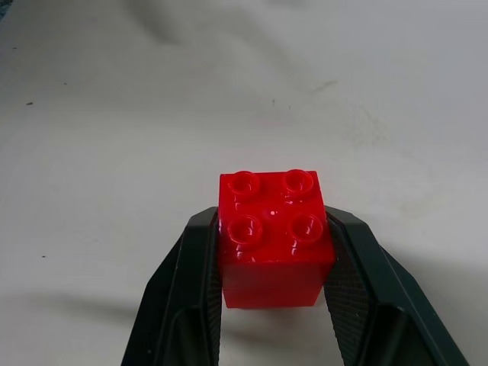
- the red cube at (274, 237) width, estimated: 2.8 cm
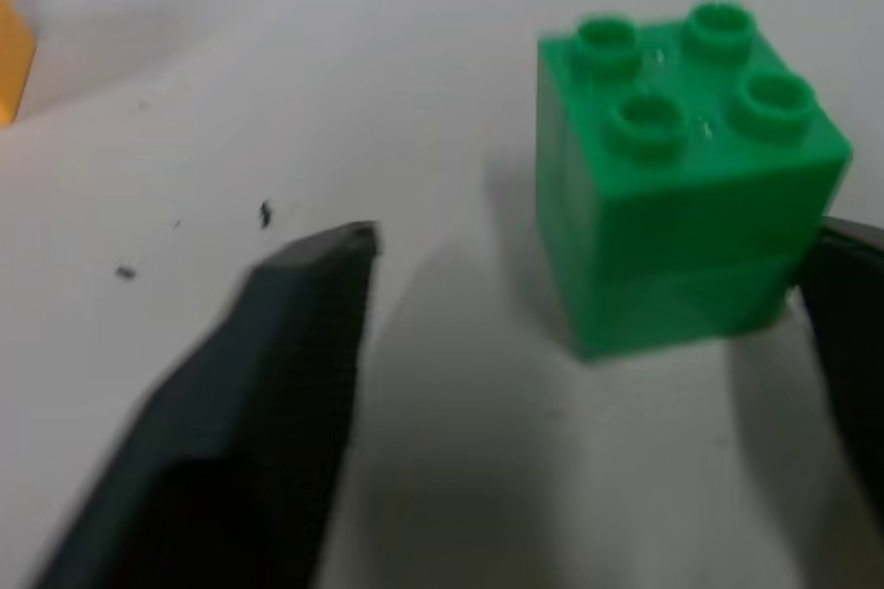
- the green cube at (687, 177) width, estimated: 4.5 cm
